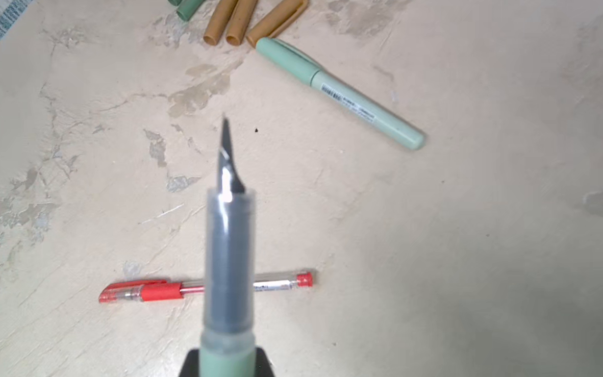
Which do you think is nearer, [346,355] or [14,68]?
[346,355]

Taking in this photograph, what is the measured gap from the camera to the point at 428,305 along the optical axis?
20.1 centimetres

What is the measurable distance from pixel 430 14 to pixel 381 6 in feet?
0.109

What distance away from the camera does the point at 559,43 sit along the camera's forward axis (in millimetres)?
236

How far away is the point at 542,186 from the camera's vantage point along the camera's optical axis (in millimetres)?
211

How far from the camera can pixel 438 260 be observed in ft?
0.679

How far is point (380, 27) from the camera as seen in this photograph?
262mm

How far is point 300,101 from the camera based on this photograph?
255 millimetres

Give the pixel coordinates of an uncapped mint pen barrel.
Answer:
(228, 256)

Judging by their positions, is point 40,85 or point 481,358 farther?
point 40,85

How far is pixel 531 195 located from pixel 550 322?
0.192ft

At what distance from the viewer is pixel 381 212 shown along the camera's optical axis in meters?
0.220

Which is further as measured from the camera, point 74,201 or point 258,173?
point 74,201

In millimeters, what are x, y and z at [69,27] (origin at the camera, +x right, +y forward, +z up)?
(-264, 342, 173)

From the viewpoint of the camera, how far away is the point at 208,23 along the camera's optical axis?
0.299 meters

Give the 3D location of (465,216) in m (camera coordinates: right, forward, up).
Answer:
(0.085, 0.212, -0.014)

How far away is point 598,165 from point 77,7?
466 millimetres

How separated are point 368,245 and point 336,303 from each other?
3.6 centimetres
